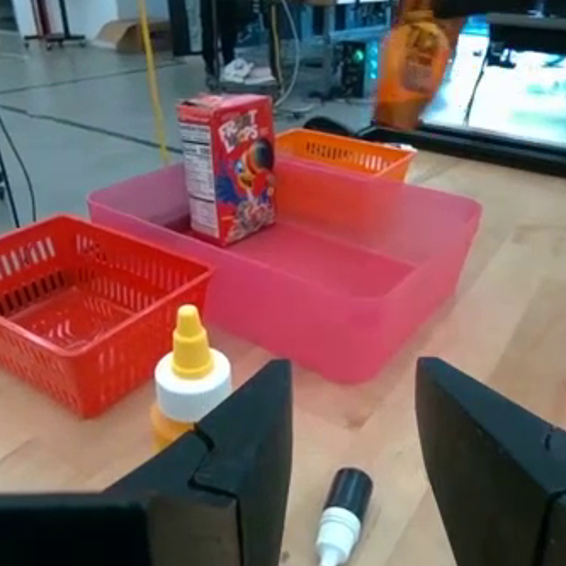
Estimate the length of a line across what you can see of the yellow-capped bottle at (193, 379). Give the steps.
Physical size ≈ 2.7 cm
Opposite edges: (154, 374), (230, 384)
Size in the image = √((230 - 154)² + (384 - 374)²) = 77 px
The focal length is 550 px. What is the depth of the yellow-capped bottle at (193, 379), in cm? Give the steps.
Distance from the camera = focal length · physical size / size in the image = 550 · 2.7 / 77 = 19.3 cm
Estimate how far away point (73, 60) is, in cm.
541.0
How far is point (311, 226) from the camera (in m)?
0.527
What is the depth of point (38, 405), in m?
0.313
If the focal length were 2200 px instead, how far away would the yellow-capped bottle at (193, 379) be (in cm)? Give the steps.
Distance from the camera = focal length · physical size / size in the image = 2200 · 2.7 / 77 = 77.1 cm
